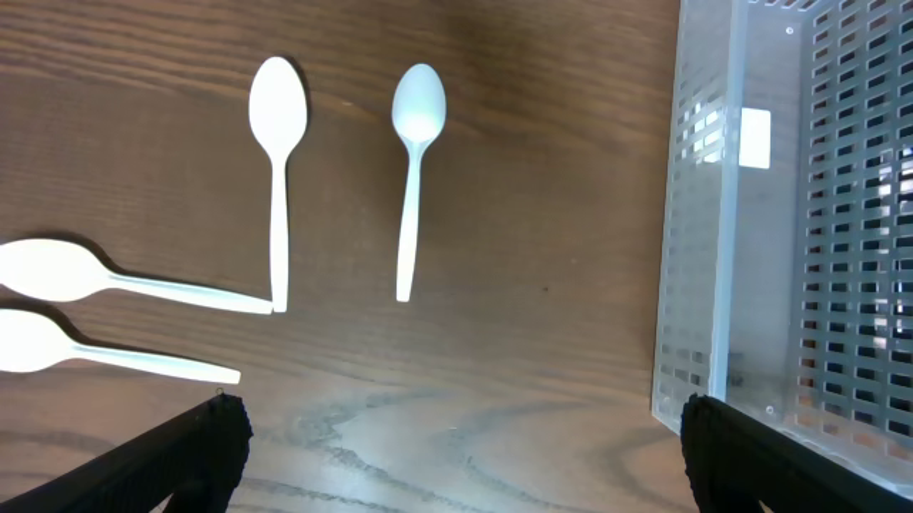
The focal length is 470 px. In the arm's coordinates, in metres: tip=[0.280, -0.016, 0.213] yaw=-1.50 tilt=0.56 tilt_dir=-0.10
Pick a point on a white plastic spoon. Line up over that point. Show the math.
White plastic spoon: pixel (36, 344)
Spot straight below the gripper: (424, 336)
Gap right in the image ≈ -0.244 m
Gap up in the image ≈ -0.007 m
Image right, in the arm's axes = (cos(yaw), sin(yaw)) = (cos(-1.50), sin(-1.50)) = (0.071, -0.997)
Image up, in the arm's axes = (-sin(yaw), cos(yaw)) = (0.997, 0.071)
Move = gap right * image right + gap up * image up = -0.244 * (0.071, -0.997) + (-0.007) * (0.997, 0.071) = (-0.024, 0.243) m
New position = tip + move = (0.280, -0.016) + (-0.024, 0.243) = (0.256, 0.227) m
Length of the move = sqrt((-0.024)^2 + 0.243^2) = 0.244 m
Already lined up (within 0.02 m)? 0.244 >= 0.02, so no
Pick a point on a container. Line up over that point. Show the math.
Container: pixel (785, 321)
Spot straight below the gripper: (424, 336)
Gap right in the image ≈ 0.268 m
Gap up in the image ≈ 0.011 m
Image right, in the arm's axes = (cos(yaw), sin(yaw)) = (cos(-1.50), sin(-1.50)) = (0.071, -0.997)
Image up, in the arm's axes = (-sin(yaw), cos(yaw)) = (0.997, 0.071)
Move = gap right * image right + gap up * image up = 0.268 * (0.071, -0.997) + 0.011 * (0.997, 0.071) = (0.030, -0.266) m
New position = tip + move = (0.280, -0.016) + (0.030, -0.266) = (0.310, -0.282) m
Length of the move = sqrt(0.030^2 + (-0.266)^2) = 0.268 m
Already lined up (within 0.02 m)? 0.268 >= 0.02, so no
